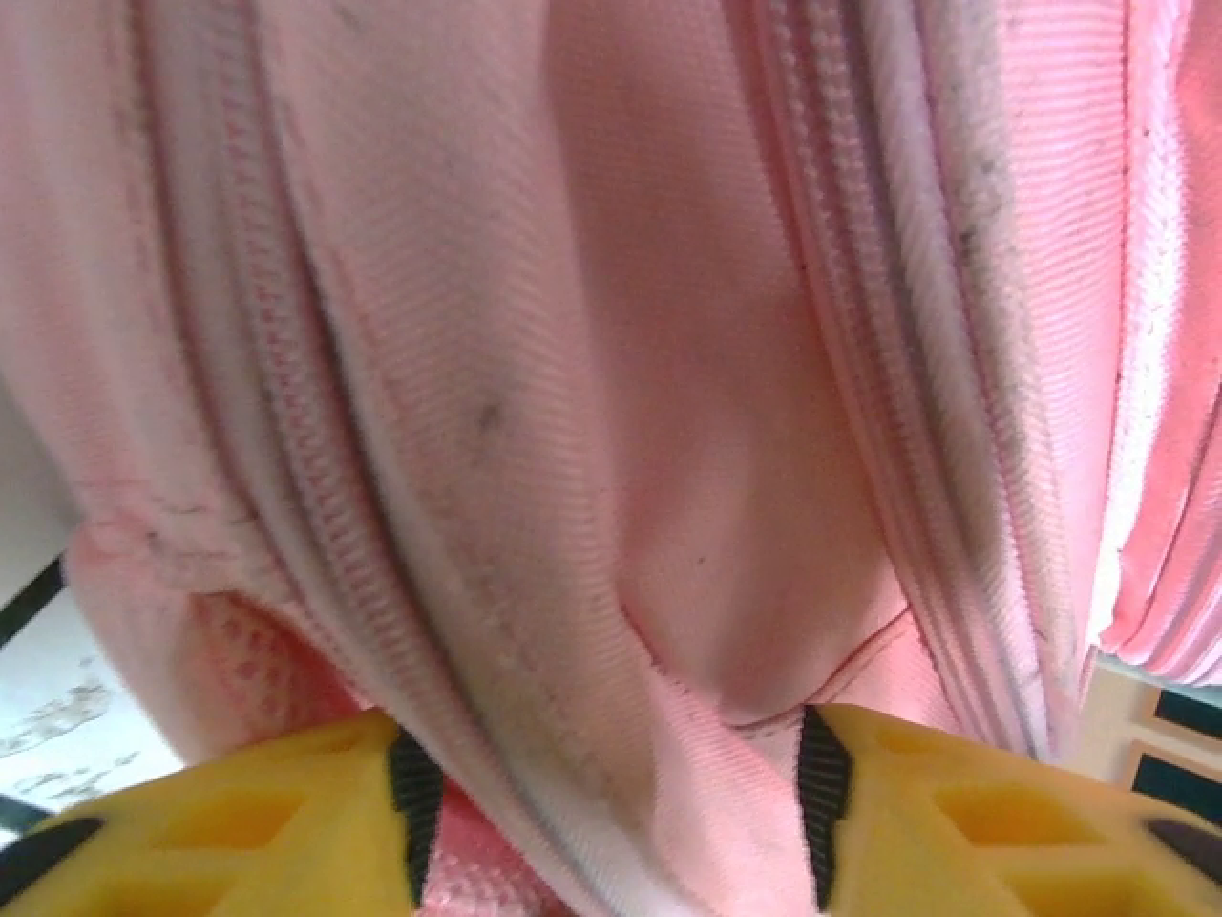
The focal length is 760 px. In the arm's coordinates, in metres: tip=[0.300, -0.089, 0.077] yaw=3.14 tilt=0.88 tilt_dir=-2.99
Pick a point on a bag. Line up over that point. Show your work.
Bag: pixel (447, 495)
Where the gripper would land: (618, 738)
Gap right in the picture ≈ -0.019 m
Gap up in the picture ≈ 0.038 m
Picture right, in the arm's axes = (cos(yaw), sin(yaw)) = (cos(3.14), sin(3.14)) = (-1.000, 0.002)
Picture up, in the arm's axes = (-sin(yaw), cos(yaw)) = (-0.002, -1.000)
Move = gap right · picture right + gap up · picture up = -0.019 · (-1.000, 0.002) + 0.038 · (-0.002, -1.000) = (0.019, -0.038) m
Goal = tip + move = (0.300, -0.089) + (0.019, -0.038) = (0.319, -0.127) m
Distance to move = √(0.019² + (-0.038)²) = 0.042 m
Lined up to begin with (within 0.02 m)? 0.042 ≥ 0.02, so no
